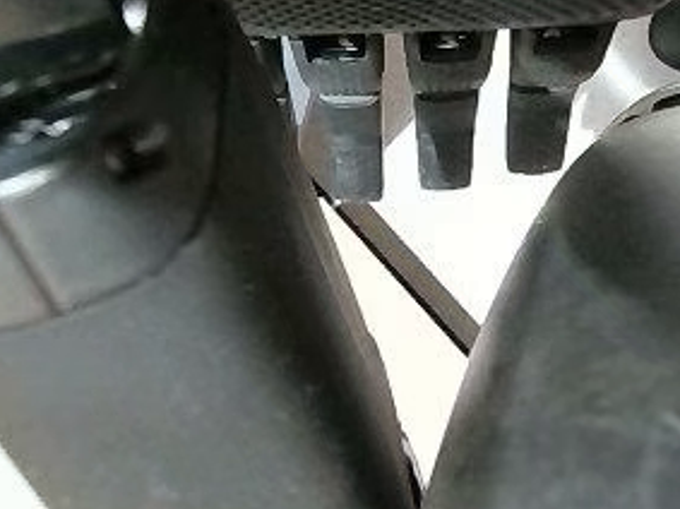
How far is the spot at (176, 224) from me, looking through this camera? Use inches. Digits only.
2
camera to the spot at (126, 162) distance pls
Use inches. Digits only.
2
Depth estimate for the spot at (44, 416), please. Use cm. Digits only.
6
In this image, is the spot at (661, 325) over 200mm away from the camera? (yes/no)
No.
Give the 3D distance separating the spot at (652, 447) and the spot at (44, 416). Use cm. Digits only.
5
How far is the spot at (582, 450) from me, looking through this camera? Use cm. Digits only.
6
